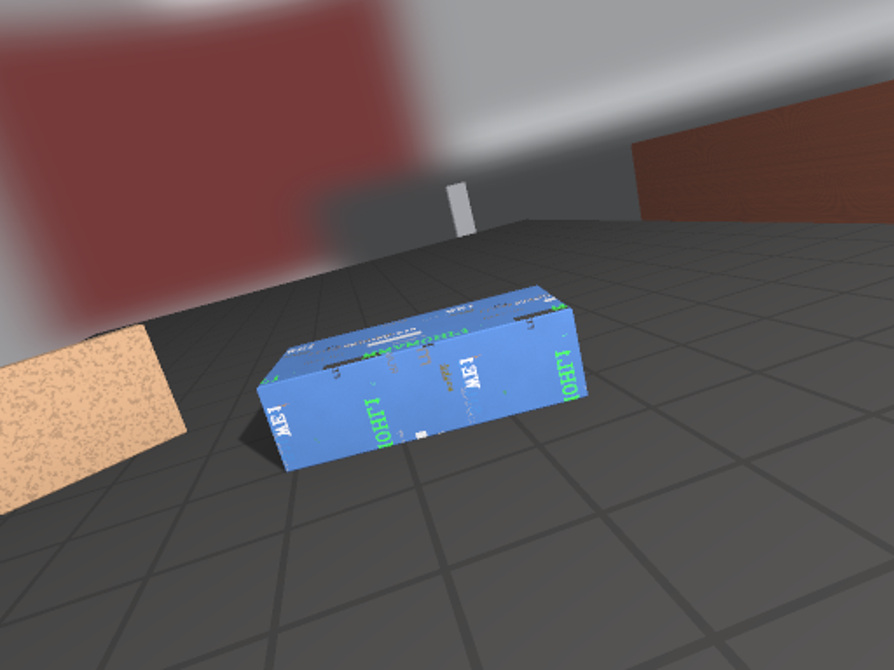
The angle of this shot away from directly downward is 75 deg.
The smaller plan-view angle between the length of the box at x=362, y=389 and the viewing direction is 90 deg.
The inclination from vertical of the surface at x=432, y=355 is 1 deg.
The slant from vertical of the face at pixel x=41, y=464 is 0 deg.
